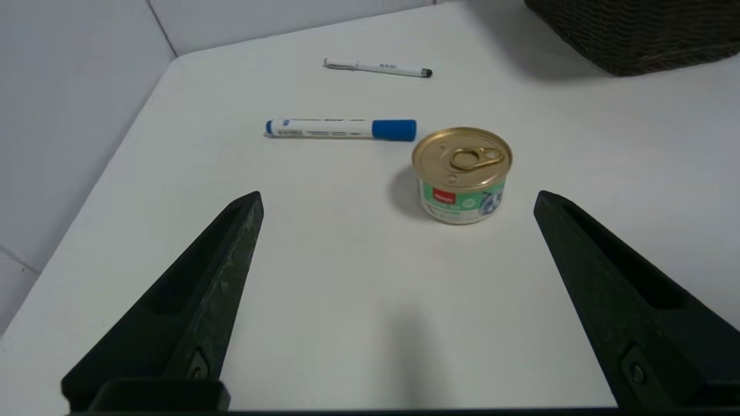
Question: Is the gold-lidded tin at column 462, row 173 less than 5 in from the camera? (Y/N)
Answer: N

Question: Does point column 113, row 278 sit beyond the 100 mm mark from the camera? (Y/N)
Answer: Y

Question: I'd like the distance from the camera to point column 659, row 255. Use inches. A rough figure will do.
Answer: Approximately 9 in

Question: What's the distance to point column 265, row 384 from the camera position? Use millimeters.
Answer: Approximately 202 mm

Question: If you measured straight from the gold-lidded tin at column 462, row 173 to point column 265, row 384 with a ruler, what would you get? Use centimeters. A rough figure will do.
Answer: Approximately 17 cm

